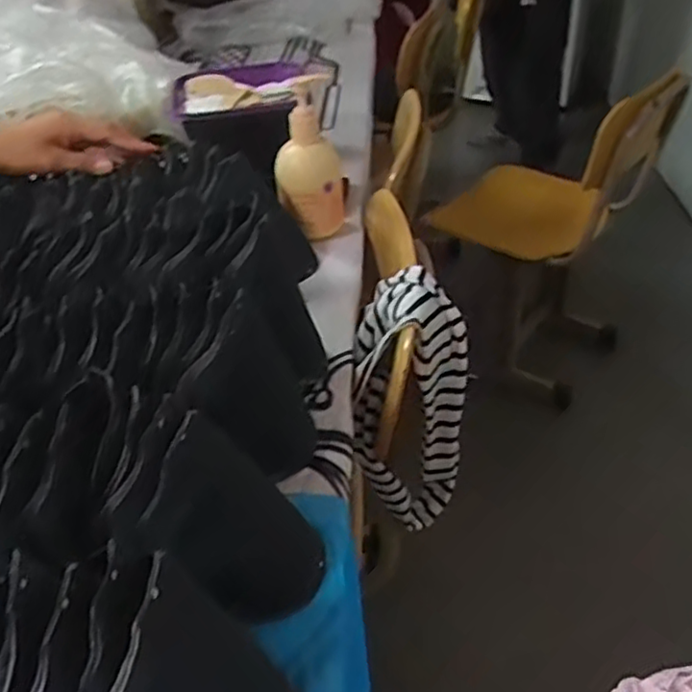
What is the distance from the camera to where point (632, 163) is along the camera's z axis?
1310mm

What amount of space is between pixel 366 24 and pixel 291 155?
2.521 ft

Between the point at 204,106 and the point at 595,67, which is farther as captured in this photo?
the point at 595,67

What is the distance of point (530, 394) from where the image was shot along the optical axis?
1383 millimetres

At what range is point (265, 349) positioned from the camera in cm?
50.1

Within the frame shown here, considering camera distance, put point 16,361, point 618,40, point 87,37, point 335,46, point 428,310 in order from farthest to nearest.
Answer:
1. point 618,40
2. point 335,46
3. point 87,37
4. point 428,310
5. point 16,361

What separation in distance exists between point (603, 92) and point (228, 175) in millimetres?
1617

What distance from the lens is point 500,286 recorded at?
1.49m

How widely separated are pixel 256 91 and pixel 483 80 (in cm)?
124.6

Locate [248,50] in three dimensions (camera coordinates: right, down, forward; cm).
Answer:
(-18.9, -57.3, 132.6)

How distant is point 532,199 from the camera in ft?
3.94

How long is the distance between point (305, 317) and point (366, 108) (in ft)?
1.90

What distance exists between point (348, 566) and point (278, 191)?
0.44 meters

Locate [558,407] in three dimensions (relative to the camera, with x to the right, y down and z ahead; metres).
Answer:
(0.429, 0.125, 1.376)

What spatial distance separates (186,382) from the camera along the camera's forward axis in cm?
45.1

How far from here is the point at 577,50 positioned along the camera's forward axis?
204.8 centimetres

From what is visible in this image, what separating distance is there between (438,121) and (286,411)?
116.8 cm

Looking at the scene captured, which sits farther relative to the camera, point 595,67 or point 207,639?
point 595,67

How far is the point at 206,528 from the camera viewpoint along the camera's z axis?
1.324ft

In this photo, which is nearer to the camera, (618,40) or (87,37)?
(87,37)

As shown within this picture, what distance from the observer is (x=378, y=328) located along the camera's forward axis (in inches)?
24.70

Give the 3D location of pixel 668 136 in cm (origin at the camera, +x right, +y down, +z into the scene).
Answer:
(51.6, -33.5, 109.5)

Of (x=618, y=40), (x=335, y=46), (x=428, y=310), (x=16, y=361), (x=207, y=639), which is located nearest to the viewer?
(x=207, y=639)
